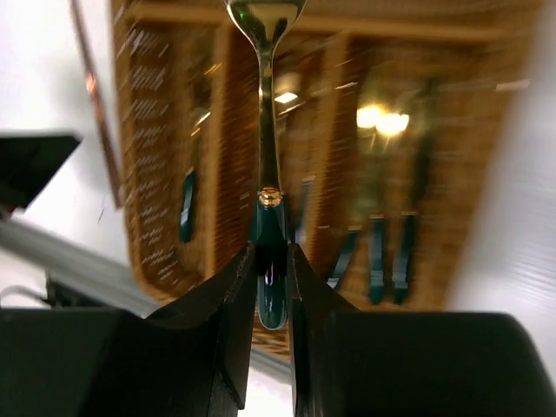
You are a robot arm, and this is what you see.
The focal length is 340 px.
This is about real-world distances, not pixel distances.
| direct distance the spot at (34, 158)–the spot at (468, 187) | 13.3 in |
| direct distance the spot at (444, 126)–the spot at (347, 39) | 3.7 in |
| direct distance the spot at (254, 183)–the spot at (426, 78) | 6.7 in |
